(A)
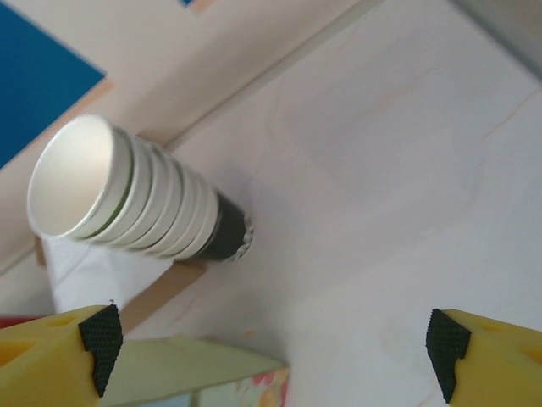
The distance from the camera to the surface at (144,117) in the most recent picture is 0.465 m.
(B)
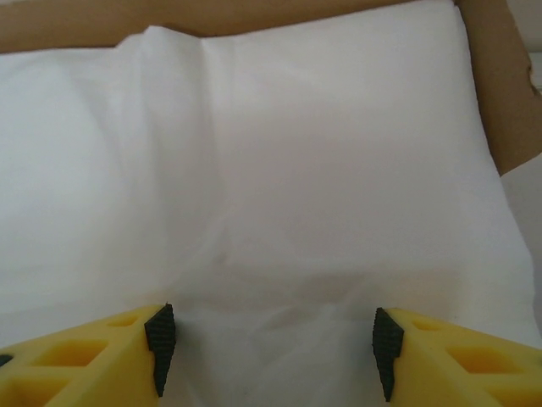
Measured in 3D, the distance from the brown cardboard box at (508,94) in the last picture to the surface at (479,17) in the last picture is 0.028 m.
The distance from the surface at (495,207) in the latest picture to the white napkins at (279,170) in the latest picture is 0.063 m.
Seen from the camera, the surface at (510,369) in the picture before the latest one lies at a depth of 0.063 m.
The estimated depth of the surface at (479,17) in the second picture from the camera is 0.106 m.
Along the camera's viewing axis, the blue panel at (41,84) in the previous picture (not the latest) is 0.377 m out.
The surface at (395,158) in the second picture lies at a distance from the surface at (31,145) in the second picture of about 0.114 m.
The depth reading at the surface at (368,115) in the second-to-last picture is 0.365 m.
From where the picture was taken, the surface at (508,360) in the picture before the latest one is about 0.064 m away.
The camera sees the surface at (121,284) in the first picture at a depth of 0.394 m.
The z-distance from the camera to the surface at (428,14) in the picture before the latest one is 0.367 m.
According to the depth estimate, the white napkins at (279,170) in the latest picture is 0.101 m from the camera.
